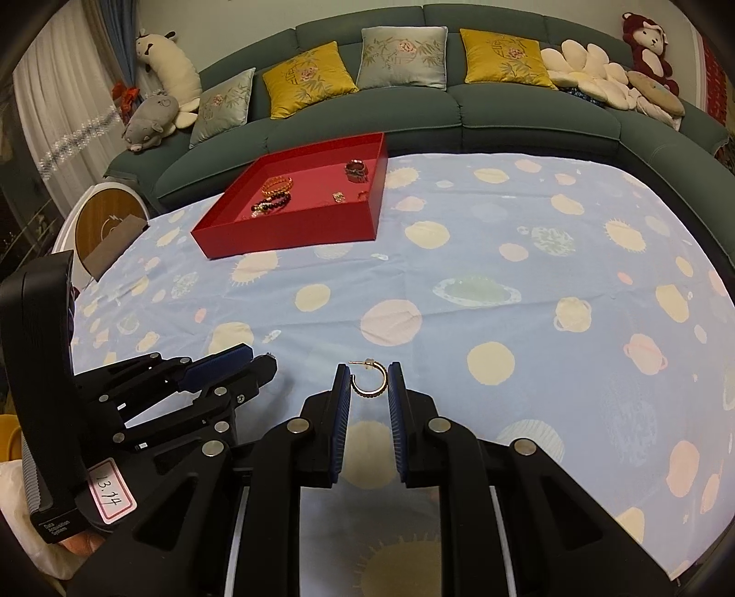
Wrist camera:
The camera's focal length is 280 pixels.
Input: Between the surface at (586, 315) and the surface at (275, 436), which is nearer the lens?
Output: surface at (275, 436)
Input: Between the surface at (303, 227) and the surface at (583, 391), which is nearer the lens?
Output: surface at (583, 391)
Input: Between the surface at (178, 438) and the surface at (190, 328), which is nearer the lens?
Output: surface at (178, 438)
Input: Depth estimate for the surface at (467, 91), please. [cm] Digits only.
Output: 81.2
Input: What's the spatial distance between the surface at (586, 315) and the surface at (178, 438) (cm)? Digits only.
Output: 27.8
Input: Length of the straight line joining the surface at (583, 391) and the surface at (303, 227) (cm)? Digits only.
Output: 29.9
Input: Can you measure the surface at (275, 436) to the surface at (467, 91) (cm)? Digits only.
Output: 117.8
